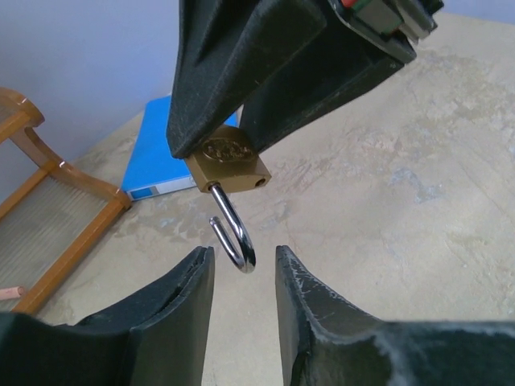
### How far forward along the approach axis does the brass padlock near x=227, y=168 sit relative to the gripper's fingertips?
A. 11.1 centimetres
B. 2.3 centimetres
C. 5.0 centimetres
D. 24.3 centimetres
B

